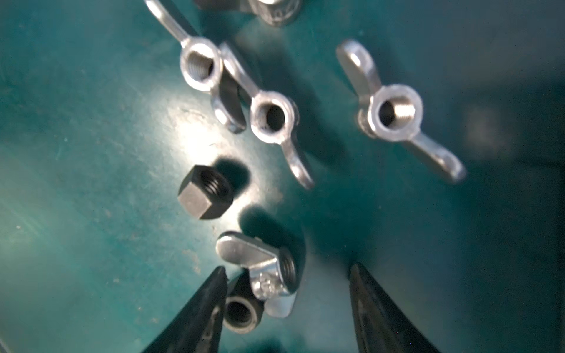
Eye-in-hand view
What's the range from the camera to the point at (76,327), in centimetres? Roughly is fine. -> 13 cm.
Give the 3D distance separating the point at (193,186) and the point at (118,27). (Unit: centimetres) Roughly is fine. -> 8 cm.
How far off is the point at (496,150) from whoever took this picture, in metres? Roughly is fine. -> 0.08 m.
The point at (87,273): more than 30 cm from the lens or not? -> No.
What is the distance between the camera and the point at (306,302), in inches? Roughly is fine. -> 4 in.
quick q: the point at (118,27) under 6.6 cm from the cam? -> No.
